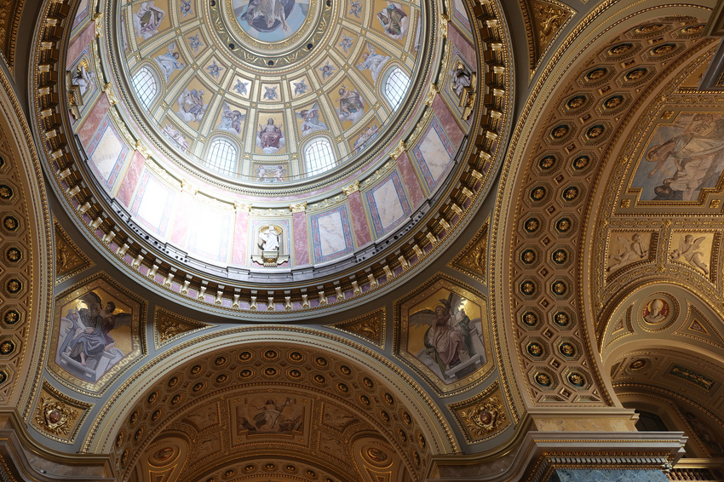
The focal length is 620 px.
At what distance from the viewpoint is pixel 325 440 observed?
63.8ft

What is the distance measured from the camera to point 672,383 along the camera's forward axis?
17.0 meters

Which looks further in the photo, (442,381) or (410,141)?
(410,141)

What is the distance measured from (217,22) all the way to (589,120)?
50.2 ft

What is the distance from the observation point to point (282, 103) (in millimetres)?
24296

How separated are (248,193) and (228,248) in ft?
8.57

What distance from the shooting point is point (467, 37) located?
54.4ft

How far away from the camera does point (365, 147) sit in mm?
21554

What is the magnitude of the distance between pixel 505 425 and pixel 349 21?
15858mm

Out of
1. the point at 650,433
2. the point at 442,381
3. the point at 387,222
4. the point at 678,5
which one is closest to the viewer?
the point at 678,5

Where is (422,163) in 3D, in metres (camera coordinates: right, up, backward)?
(1.63, 2.17, -18.72)

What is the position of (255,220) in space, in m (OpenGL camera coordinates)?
(-3.59, 0.63, -20.36)

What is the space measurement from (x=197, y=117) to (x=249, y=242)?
5836 millimetres

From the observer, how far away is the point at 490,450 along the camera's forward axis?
14.1 m

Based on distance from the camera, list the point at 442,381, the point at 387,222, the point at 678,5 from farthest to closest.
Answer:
the point at 387,222, the point at 442,381, the point at 678,5

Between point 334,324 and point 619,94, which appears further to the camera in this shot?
point 334,324

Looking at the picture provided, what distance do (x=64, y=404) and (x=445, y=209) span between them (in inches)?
415

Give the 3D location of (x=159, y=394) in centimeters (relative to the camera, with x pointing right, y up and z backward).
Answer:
(-538, -408, -1556)

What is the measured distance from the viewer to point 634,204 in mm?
15251

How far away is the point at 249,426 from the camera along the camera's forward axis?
19077 millimetres

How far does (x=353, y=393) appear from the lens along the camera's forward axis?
17.3 meters

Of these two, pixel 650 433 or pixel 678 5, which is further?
pixel 650 433

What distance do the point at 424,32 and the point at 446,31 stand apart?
1.61 m
